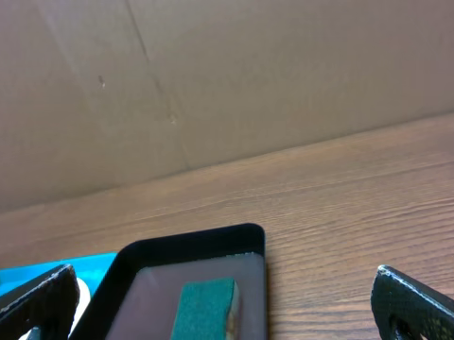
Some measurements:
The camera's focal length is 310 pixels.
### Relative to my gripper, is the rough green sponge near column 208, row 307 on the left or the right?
left

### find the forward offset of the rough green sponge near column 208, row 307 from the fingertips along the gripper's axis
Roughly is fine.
0.13 m

